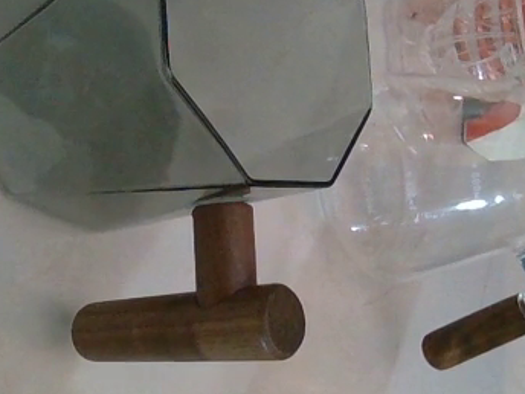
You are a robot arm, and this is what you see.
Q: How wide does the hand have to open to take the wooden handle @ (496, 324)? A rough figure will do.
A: About 0.02 m
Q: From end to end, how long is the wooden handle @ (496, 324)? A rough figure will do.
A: About 0.06 m
